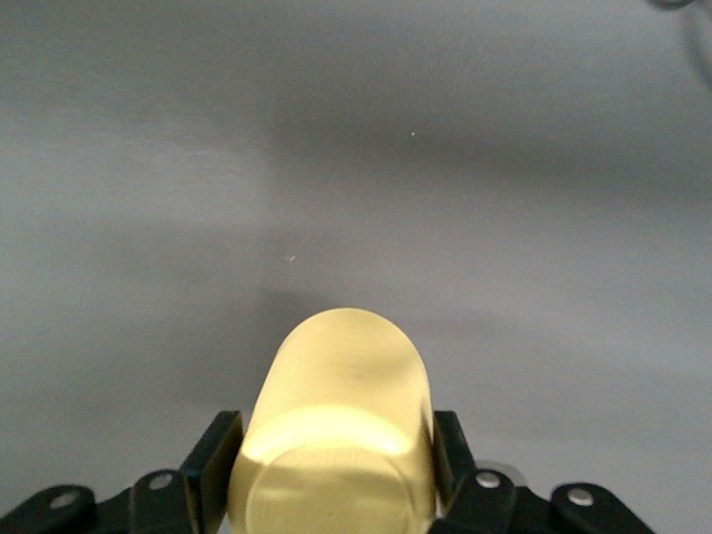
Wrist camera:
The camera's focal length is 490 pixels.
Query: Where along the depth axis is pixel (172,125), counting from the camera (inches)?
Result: 11.7 in
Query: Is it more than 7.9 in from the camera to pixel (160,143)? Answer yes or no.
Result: yes
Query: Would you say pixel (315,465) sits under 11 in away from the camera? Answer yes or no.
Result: yes
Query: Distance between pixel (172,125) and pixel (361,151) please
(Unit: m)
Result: 0.118 m
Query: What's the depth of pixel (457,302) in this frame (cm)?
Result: 31.4 cm
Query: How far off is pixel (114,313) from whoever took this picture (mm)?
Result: 319 mm
